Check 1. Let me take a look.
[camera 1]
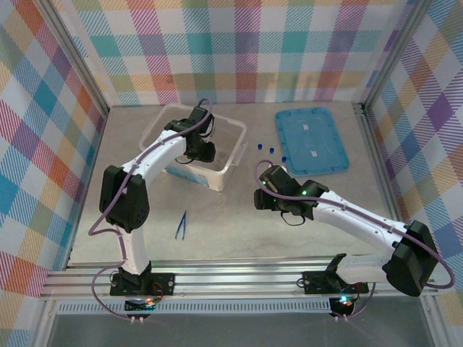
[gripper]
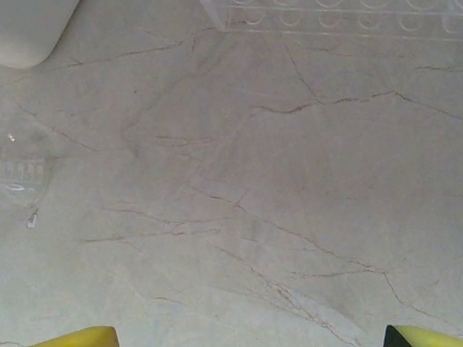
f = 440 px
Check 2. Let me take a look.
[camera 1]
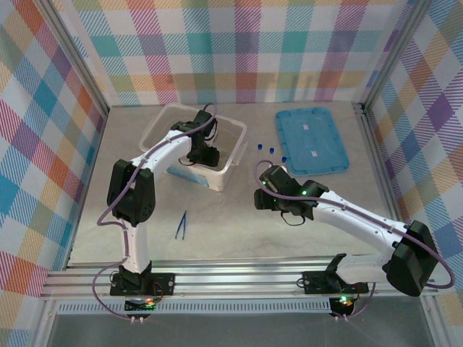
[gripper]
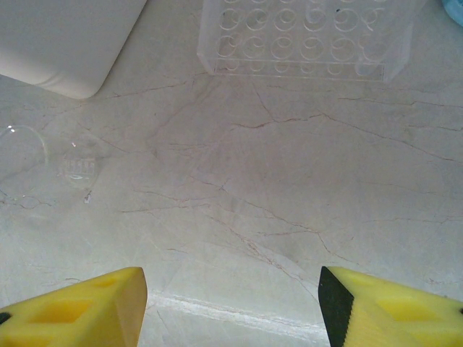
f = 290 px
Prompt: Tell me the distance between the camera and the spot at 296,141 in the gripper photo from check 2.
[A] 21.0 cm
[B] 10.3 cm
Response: A

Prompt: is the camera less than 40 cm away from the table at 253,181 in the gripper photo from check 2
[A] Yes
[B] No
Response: A

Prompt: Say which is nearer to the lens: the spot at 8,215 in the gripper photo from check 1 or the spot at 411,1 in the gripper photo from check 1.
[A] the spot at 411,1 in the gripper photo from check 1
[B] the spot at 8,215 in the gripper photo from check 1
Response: A

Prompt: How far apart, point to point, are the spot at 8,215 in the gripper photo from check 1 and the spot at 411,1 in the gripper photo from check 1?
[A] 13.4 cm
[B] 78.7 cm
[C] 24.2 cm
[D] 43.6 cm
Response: C

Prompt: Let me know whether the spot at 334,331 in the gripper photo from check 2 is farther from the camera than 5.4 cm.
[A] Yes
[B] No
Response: A

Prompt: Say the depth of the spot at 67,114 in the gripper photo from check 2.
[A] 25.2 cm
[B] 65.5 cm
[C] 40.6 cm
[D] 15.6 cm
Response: A

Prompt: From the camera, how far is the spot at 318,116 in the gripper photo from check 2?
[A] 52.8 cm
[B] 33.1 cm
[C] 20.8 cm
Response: C

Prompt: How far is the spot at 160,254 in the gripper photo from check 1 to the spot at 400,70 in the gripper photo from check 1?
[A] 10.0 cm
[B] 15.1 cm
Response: B

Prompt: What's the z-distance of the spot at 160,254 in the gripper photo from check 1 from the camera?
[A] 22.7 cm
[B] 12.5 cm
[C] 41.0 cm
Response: A

